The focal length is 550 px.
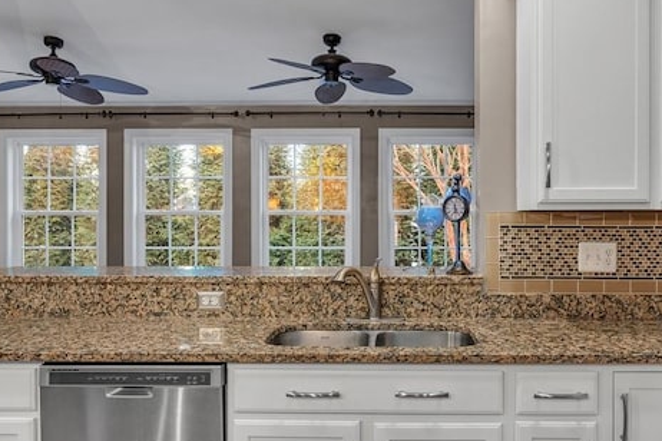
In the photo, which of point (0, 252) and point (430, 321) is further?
point (0, 252)

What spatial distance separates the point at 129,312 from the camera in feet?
7.31

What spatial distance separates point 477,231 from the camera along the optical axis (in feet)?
7.31

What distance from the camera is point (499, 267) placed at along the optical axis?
2.10m

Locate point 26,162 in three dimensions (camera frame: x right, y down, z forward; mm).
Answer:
(-2986, -573, 5742)

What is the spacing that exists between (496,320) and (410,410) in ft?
2.09

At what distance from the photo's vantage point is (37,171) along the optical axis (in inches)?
226

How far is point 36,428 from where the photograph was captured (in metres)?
1.69

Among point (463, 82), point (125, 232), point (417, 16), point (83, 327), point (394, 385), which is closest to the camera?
point (394, 385)

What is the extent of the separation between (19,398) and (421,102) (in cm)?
427

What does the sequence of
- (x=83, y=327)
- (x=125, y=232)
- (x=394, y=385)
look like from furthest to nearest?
(x=125, y=232)
(x=83, y=327)
(x=394, y=385)

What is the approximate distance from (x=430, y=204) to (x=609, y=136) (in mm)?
3475

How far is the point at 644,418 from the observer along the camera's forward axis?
4.94 feet

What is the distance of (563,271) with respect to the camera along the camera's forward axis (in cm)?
207

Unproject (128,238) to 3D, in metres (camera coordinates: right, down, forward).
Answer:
(-1.94, 0.17, 5.53)

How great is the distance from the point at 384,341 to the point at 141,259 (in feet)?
13.6

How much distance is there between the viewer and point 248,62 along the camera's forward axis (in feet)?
14.3

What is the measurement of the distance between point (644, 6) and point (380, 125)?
3585 mm

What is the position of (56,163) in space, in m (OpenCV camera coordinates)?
(-2.68, -0.56, 5.70)

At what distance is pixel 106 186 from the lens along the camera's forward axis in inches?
219

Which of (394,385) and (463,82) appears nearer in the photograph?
(394,385)

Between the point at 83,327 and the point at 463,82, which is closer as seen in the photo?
the point at 83,327

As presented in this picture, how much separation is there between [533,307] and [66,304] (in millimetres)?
1808
